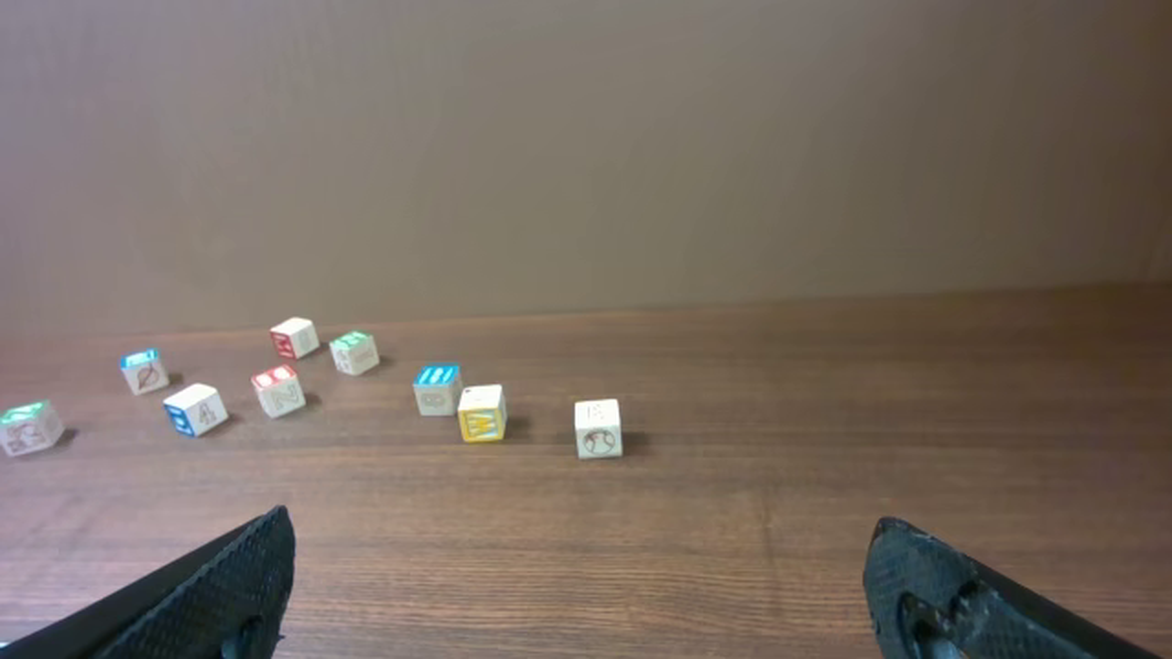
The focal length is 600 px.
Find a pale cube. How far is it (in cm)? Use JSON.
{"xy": [196, 412], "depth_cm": 48.3}
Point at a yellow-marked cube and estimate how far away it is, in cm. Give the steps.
Position in the image: (482, 410)
Edges: (479, 386), (485, 440)
Size in pixels = √((485 − 479)² + (440 − 386)²) = 54 px
True size ≈ 4.1 cm
Distance = focal length × true size / size in pixels = 600 × 4.1 / 54 = 45.6 cm
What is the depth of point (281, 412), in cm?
50.5
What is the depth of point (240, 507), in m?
0.397
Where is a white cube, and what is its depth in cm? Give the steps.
Position in the image: (596, 412)
Edges: (596, 402), (600, 457)
Size in pixels = √((600 − 596)² + (457 − 402)²) = 55 px
True size ≈ 3.7 cm
Distance = focal length × true size / size in pixels = 600 × 3.7 / 55 = 40.4 cm
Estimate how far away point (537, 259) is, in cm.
62.7
